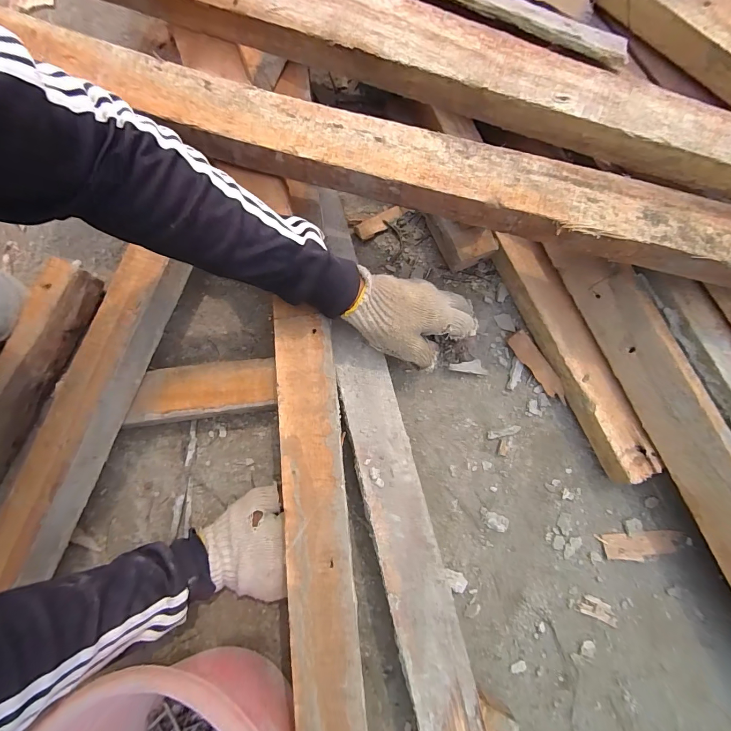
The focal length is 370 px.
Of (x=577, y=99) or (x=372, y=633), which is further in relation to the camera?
(x=372, y=633)

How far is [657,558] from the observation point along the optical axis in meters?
0.431

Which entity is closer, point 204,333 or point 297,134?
point 297,134

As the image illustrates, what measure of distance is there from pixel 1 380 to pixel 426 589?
0.524 metres

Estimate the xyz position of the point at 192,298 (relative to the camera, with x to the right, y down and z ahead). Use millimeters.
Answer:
(-229, -89, 494)

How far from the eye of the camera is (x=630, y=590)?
422 mm

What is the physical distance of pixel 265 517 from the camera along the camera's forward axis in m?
0.381

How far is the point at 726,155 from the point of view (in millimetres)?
300

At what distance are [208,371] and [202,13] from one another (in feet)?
1.142

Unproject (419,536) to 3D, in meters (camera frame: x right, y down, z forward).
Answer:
(0.053, 0.169, 0.372)

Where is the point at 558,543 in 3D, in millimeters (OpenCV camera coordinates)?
(222, 205, 431)

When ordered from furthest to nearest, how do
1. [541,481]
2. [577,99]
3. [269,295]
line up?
1. [269,295]
2. [541,481]
3. [577,99]

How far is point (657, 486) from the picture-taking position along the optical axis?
1.475ft

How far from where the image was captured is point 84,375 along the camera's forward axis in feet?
1.292

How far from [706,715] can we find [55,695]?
0.606 m

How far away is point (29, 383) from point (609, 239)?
0.631 m

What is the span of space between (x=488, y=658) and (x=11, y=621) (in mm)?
429

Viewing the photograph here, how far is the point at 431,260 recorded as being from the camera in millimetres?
512

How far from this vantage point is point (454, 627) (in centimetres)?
35.0

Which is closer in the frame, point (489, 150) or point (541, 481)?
point (489, 150)

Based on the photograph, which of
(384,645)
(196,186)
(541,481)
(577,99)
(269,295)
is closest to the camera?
(196,186)

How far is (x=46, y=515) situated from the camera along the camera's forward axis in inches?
14.49

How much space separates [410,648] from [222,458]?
0.917ft
